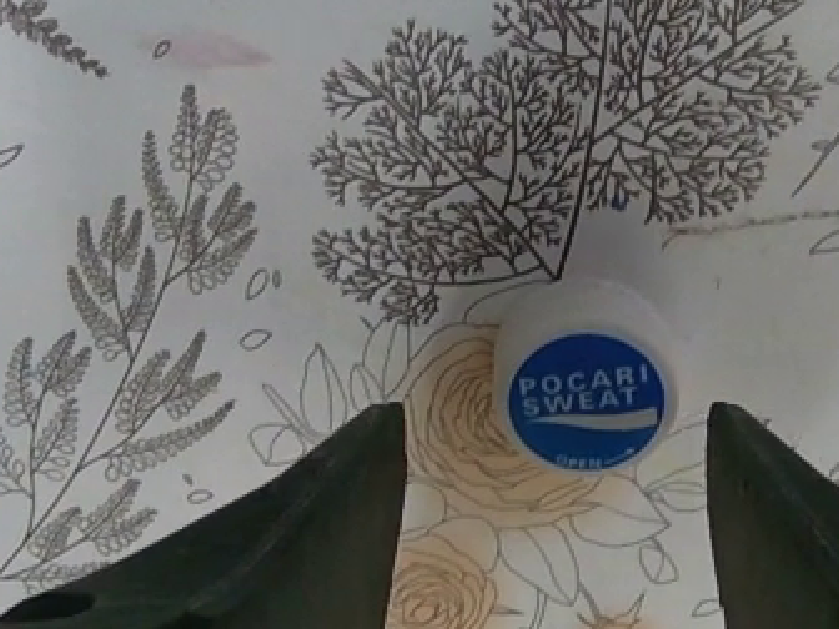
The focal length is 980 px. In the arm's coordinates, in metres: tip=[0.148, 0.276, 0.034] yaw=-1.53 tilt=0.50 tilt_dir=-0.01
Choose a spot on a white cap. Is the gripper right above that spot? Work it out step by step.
White cap: pixel (588, 388)
Spot straight below the gripper: (553, 411)
Offset right in the image ≈ 0.005 m
Offset up in the image ≈ 0.004 m
Image right, in the arm's axes = (cos(yaw), sin(yaw)) = (cos(-1.53), sin(-1.53)) = (0.041, -0.999)
Image up, in the arm's axes = (-sin(yaw), cos(yaw)) = (0.999, 0.041)
Move = offset right × image right + offset up × image up = 0.005 × (0.041, -0.999) + 0.004 × (0.999, 0.041) = (0.004, -0.005) m
Goal = tip + move = (0.148, 0.276) + (0.004, -0.005) = (0.152, 0.271) m
Distance to move = √(0.004² + (-0.005)²) = 0.006 m
Lined up (within 0.02 m)? 0.006 < 0.02, so yes
